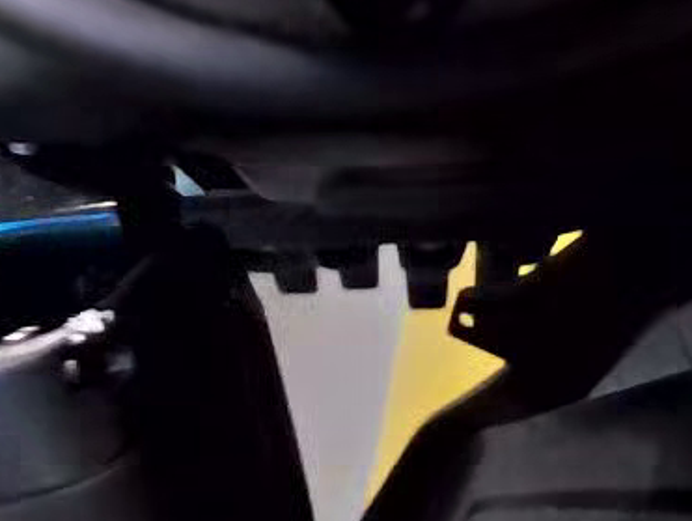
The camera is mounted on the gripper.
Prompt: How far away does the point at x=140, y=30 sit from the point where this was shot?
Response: Maybe 44 mm.

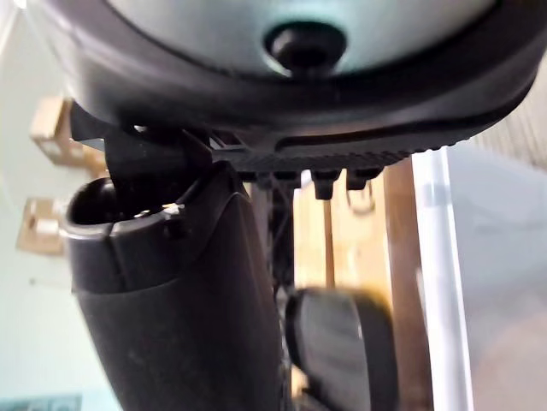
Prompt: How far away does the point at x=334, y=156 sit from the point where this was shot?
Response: Maybe 72 mm.

